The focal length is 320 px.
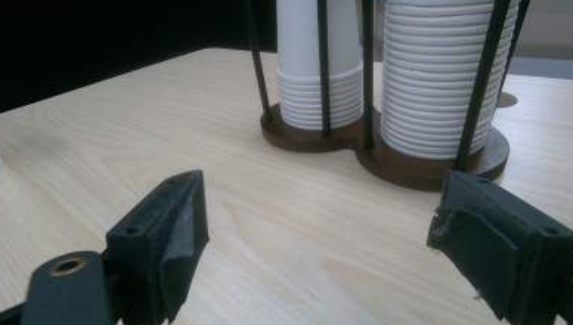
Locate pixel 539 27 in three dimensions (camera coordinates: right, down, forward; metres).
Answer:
(0.987, -0.527, 1.232)

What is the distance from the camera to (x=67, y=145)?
1.086 feet

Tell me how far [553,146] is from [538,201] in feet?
0.246

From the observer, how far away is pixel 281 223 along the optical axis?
196 millimetres

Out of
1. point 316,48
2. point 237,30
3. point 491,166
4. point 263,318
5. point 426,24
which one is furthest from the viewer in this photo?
point 237,30

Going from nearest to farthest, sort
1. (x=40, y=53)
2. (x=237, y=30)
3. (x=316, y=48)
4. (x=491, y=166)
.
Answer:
(x=491, y=166)
(x=316, y=48)
(x=40, y=53)
(x=237, y=30)

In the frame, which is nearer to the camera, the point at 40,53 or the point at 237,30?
the point at 40,53

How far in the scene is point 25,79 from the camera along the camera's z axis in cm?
73.8

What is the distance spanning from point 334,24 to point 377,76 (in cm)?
18.8

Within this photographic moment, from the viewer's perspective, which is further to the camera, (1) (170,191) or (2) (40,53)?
(2) (40,53)

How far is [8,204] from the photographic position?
0.250 m

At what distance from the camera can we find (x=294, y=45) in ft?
0.794

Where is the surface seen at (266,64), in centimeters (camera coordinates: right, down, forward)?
(-3.1, -15.4, 50.8)

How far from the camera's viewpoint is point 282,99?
10.97 inches

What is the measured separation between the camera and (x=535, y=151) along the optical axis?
8.98 inches

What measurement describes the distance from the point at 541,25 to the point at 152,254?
1.640 meters

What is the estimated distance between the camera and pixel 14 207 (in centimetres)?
24.5

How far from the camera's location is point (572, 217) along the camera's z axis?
170 millimetres

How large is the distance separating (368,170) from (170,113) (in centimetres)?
25.2

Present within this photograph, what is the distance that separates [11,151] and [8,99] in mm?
524

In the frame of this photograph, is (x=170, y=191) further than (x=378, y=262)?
No

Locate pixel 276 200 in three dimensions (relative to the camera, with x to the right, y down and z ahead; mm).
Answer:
(-6, 25, 216)

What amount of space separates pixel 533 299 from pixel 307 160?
0.193 m
